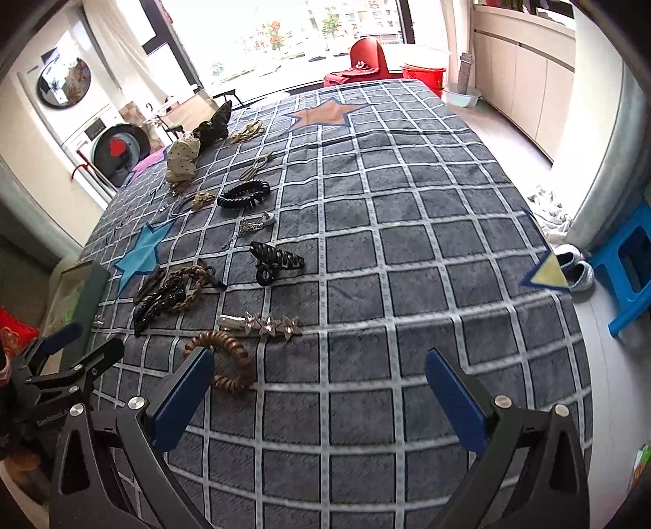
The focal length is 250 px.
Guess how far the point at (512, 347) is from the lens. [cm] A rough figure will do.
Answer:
12
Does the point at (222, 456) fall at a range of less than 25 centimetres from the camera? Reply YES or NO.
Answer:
YES.
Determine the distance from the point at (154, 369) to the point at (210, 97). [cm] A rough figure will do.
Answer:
189
